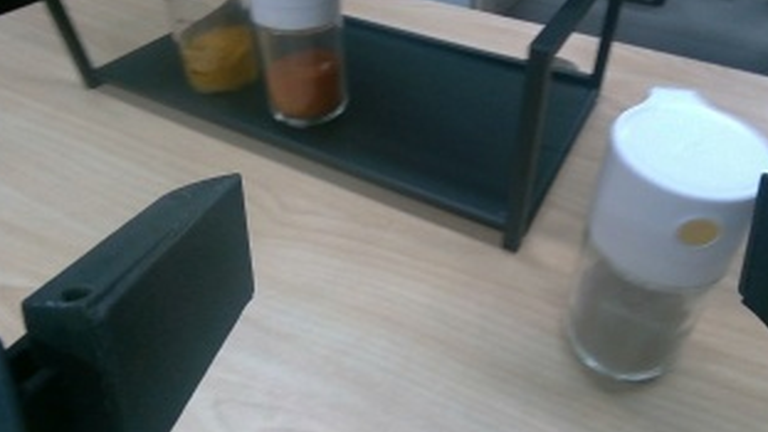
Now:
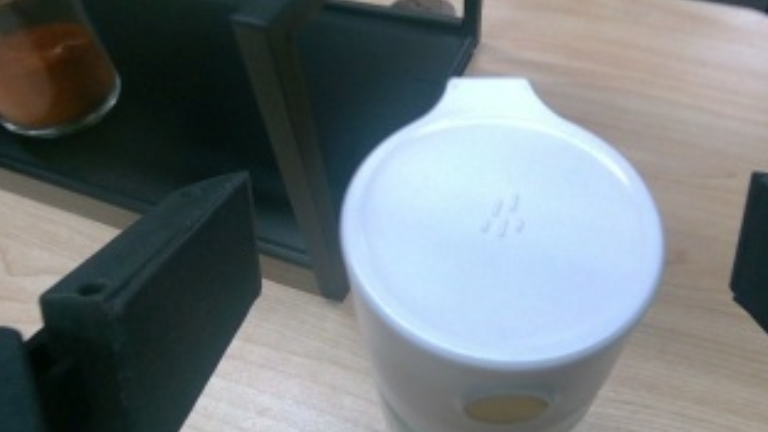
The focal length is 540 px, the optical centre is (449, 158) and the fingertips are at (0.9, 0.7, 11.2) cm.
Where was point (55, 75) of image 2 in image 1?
[319, 83]
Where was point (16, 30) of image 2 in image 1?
[307, 51]
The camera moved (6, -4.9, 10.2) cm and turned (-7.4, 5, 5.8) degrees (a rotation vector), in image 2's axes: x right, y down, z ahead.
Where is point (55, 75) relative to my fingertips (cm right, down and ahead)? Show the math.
Same point in image 1: (319, 83)
Lens distortion: small
With the camera's turn undone = (319, 83) rotated by (7.4, -5, -5.8) degrees = (253, 24)
Parallax in x = 253 - 55 = 198 px
Pixels from centre = 253 - 449 = -196 px
Depth = (focal length * move right - pixels from centre * move ahead) / parallax = (540 * 6 - (-196) * 10.2) / 198 = (3240 - (-1999.2)) / 198 = 5239.2 / 198 = 26.5 cm
Right of the camera ~ -19.6 cm
Down from the camera ~ -4.1 cm
Offset = (right, down, depth) - fingertips = (-19.6, -4.1, 26.5) - (0.9, 0.7, 11.2) = (-20.5, -4.8, 15.3) cm
Between the fingers? no
